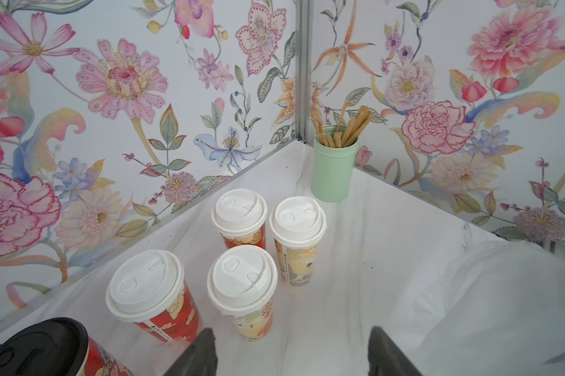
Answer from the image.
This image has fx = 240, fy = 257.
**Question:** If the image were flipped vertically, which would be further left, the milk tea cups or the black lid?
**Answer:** the black lid

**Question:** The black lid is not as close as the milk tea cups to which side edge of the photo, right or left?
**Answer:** right

